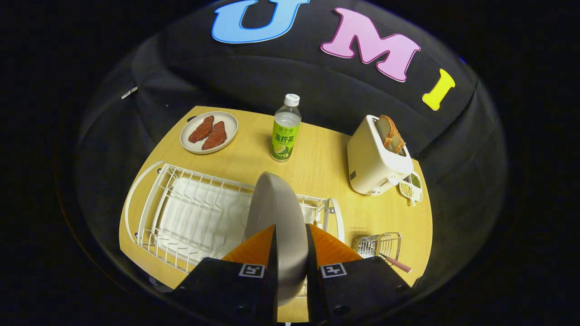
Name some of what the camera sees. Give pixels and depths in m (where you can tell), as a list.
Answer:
- pale plate (278, 213)
- green-labelled bottle (285, 129): 0.317 m
- wooden worktop (326, 158): 0.470 m
- cream toaster (376, 158): 0.307 m
- white wire dish rack (181, 213)
- red checked handle (398, 264)

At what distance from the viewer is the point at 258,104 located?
54.1 cm

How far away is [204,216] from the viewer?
28.3 cm

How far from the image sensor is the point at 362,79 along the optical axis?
391 mm

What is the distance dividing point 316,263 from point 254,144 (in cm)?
42.9

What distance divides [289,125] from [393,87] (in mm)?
469

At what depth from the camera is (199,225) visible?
0.27m

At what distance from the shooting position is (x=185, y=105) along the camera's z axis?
53.0 cm

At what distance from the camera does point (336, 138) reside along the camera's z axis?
54.4 centimetres

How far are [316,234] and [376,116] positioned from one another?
0.62 m

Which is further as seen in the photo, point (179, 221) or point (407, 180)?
point (407, 180)

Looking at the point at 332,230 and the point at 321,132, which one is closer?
the point at 332,230

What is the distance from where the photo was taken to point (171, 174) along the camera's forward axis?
0.924 feet

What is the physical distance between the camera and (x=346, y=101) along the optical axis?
1.612 feet

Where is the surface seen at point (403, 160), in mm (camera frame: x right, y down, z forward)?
(272, -24, 298)

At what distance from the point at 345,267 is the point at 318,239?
0.152ft

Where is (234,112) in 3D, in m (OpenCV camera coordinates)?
(-0.246, -0.265, 0.529)

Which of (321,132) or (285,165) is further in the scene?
(321,132)
